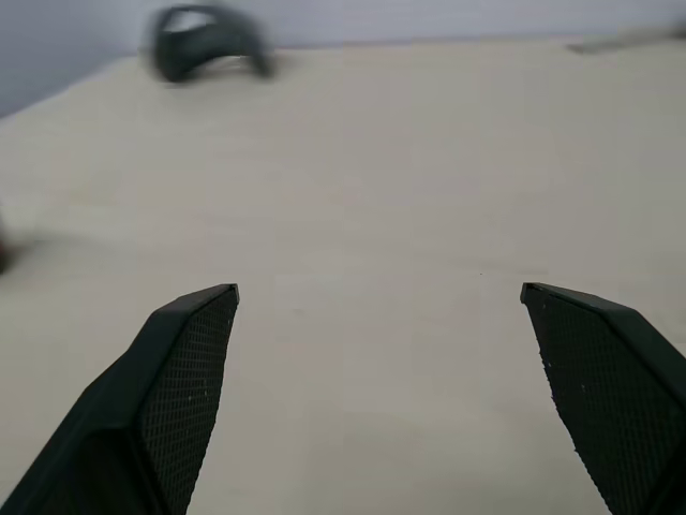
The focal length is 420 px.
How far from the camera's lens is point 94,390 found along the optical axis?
6.1 cm

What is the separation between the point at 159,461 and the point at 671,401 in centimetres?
7.3

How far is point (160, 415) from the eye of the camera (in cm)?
6.2

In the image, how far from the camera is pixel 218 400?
0.09m

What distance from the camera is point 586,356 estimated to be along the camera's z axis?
77 millimetres

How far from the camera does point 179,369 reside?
0.07m

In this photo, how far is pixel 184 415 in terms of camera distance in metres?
0.07

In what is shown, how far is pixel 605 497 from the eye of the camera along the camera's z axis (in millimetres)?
71

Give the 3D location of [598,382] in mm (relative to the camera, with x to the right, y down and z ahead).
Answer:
(47, 22, 74)

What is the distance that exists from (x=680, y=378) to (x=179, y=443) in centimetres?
7.6

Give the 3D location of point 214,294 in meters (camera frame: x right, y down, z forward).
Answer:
(-0.025, 0.008, 0.090)

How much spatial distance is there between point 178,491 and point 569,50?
1.801ft

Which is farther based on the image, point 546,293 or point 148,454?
point 546,293

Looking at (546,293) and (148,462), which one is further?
(546,293)

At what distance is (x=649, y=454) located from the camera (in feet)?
0.20

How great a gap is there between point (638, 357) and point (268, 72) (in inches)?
22.64

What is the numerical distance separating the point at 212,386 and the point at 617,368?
0.07m

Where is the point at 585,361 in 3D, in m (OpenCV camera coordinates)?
(0.047, 0.019, 0.078)

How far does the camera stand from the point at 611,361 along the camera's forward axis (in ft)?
0.23
